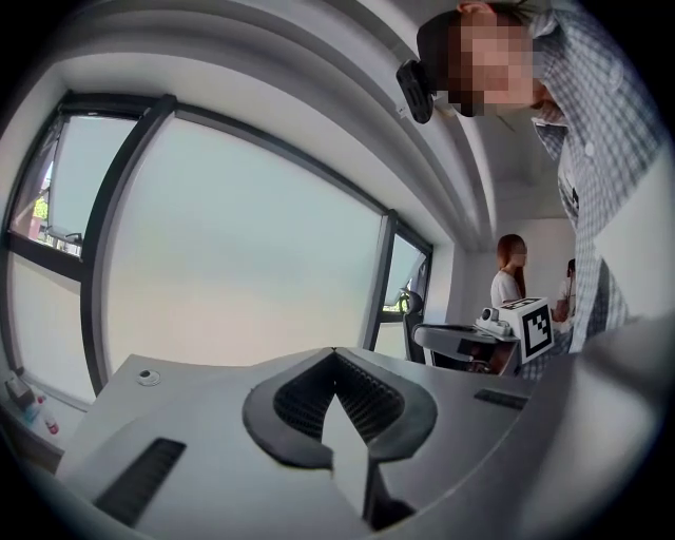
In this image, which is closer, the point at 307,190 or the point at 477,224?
the point at 307,190

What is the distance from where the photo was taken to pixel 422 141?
707 mm

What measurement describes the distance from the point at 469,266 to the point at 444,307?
1.084 meters

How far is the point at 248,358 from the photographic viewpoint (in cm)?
67.0

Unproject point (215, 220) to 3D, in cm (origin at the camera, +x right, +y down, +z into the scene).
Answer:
(-52.7, -21.3, 58.1)

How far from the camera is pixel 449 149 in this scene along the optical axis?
0.673 m

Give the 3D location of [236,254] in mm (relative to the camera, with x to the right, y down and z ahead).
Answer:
(-448, -67, 645)

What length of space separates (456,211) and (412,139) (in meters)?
0.915

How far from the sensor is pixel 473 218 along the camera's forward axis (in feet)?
4.145

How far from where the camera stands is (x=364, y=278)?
44.97 inches

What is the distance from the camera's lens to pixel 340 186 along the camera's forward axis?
942 mm

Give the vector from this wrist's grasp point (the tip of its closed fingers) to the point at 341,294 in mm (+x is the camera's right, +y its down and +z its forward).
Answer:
(22, 110, 903)

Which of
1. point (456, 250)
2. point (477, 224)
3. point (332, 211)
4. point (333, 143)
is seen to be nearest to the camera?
point (333, 143)

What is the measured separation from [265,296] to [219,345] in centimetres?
31.7

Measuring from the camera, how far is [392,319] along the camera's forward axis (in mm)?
1317

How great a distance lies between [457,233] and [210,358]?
8.059ft

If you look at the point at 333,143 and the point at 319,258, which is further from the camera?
the point at 319,258

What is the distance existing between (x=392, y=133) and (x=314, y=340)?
1302mm

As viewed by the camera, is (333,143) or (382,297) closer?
(333,143)

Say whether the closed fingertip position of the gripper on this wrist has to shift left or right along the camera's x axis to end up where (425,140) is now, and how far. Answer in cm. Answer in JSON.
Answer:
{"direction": "right", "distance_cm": 49.7}

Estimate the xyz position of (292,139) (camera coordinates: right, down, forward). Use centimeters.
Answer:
(-22.1, -65.7, 65.6)

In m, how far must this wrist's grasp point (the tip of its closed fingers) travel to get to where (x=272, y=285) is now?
0.719

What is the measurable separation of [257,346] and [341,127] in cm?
109.6

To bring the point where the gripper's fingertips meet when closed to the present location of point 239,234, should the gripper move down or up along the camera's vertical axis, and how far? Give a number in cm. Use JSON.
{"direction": "up", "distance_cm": 21.2}

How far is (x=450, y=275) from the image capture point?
149.0 centimetres

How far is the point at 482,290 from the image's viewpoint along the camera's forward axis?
1.800 meters

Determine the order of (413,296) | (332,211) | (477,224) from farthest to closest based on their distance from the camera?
(477,224) > (332,211) > (413,296)
